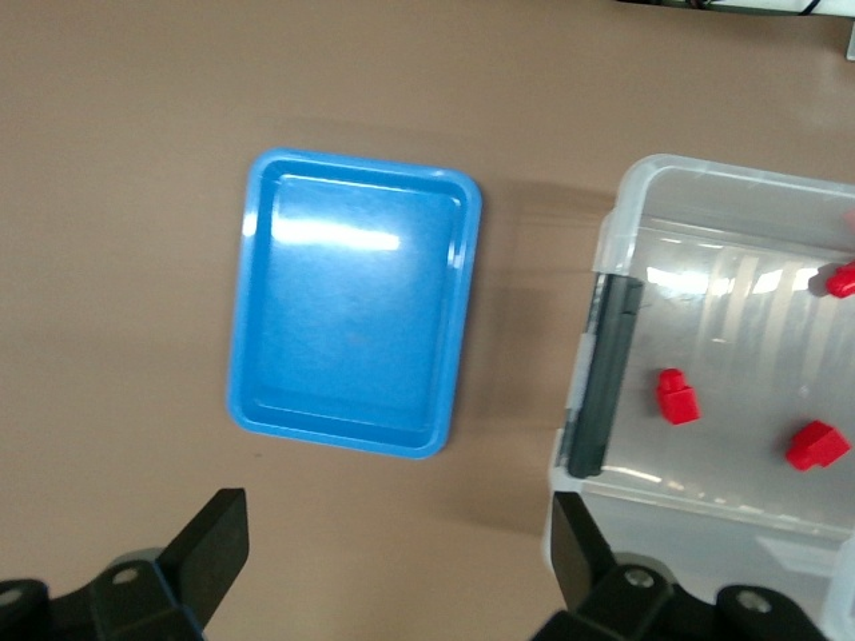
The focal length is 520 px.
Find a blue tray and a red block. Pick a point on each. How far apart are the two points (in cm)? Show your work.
Blue tray: pixel (357, 250), depth ≈ 61.2 cm
Red block: pixel (677, 401), depth ≈ 57.0 cm
Difference in the image plane ≈ 40.0 cm
Depth difference = 61.2 - 57.0 = 4.2 cm
Total distance = √(difference in the image plane² + depth difference²) = √(40.0² + 4.2²) = 40.2 cm
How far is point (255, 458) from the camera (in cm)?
65.0
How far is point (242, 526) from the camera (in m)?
0.147
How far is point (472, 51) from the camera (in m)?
0.581
